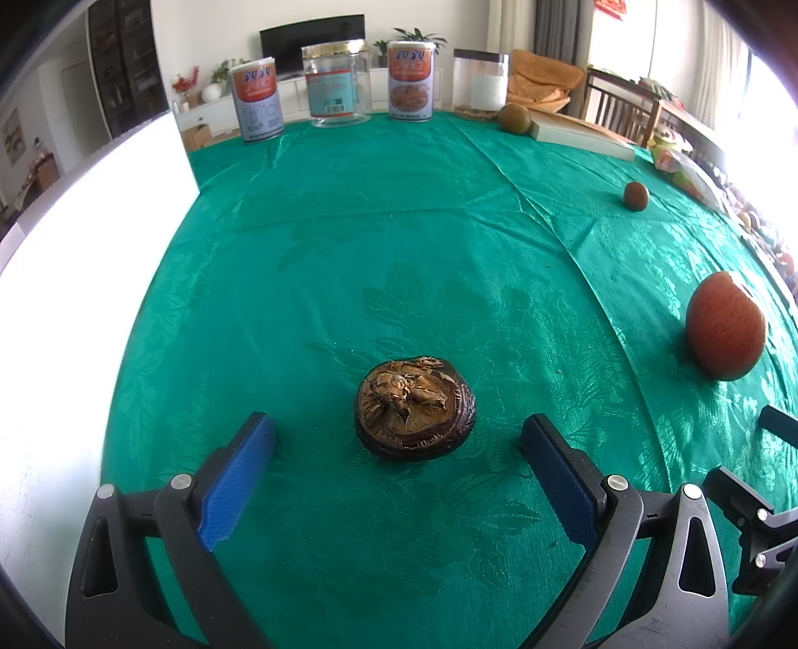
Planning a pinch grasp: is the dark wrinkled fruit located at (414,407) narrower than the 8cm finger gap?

Yes.

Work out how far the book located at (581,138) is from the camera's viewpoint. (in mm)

Relative to the camera, the book located at (581,138) sits at a depth of 319mm.

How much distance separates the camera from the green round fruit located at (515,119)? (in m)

Measured from the camera, the green round fruit located at (515,119) is 0.31m away.

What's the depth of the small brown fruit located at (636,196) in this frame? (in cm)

Measured from the camera, the small brown fruit located at (636,196) is 21cm away.

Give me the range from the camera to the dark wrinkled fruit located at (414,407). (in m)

The range from the camera to the dark wrinkled fruit located at (414,407) is 0.09m.

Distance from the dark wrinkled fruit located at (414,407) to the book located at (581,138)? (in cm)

The vector from the book located at (581,138) to the dark wrinkled fruit located at (414,407) has a length of 46cm.

